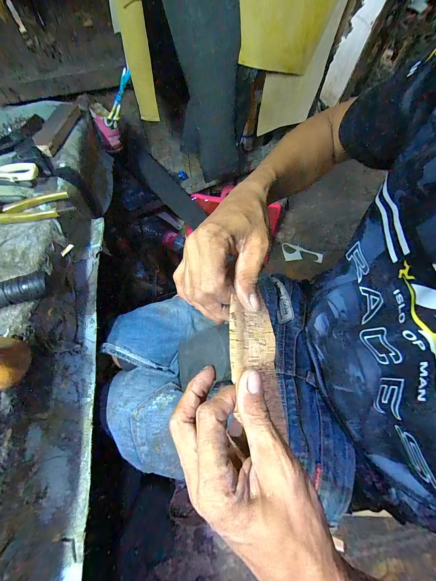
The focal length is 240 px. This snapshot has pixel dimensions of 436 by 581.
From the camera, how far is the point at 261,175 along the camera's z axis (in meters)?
0.26

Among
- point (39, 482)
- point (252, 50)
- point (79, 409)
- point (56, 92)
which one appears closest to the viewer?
point (39, 482)

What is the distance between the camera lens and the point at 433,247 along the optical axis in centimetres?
20.3

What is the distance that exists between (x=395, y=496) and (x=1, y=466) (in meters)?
0.44

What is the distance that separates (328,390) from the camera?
0.36 meters

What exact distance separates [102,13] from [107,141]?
251 millimetres

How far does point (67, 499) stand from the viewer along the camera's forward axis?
0.32 metres

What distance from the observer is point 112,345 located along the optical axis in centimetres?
39.3

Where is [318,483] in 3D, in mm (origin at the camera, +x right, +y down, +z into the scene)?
(122, 239, 356)

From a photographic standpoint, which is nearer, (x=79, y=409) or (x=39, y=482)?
(x=39, y=482)

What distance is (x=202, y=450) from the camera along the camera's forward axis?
0.605 ft

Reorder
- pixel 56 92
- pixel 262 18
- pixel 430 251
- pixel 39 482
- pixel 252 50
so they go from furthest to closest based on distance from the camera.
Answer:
pixel 56 92
pixel 252 50
pixel 262 18
pixel 39 482
pixel 430 251

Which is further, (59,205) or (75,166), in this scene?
(75,166)

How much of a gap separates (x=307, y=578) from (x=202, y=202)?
3.151 feet

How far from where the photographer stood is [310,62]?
0.51 metres

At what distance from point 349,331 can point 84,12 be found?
78.9cm

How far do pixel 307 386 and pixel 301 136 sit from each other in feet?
1.16

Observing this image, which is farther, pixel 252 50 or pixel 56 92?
pixel 56 92

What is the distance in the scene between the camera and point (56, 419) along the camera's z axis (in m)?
0.33

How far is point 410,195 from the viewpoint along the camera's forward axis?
223 mm

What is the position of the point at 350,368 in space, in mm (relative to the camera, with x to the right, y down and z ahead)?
(155, 89, 323)

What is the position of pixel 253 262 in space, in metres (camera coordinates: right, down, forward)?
(0.030, -0.028, 0.222)

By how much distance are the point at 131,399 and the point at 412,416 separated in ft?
1.08
